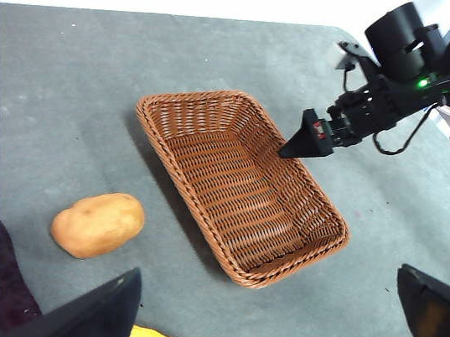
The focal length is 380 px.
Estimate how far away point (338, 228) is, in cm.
51.6
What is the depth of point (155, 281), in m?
0.430
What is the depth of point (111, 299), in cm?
10.8
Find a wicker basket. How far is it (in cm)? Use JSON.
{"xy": [267, 221], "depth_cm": 54.1}
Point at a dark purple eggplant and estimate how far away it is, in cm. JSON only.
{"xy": [18, 308], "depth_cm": 32.9}
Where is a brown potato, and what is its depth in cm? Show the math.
Position in the image: (98, 224)
Endpoints: (85, 198), (111, 250)
Span in pixels = sqrt((111 - 85)**2 + (250 - 198)**2) = 58 px
True span ~ 6.1 cm
Depth = focal length * true span / span in pixels = 380 * 6.1 / 58 = 40.0 cm
